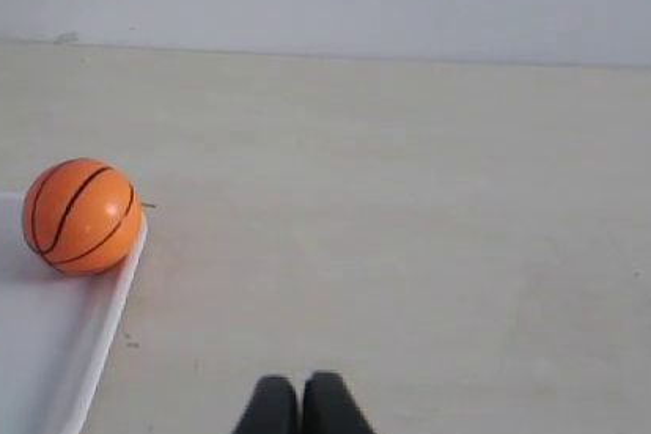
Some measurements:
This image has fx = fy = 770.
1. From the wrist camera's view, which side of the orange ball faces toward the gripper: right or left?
right
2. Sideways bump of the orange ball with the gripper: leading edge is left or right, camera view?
left
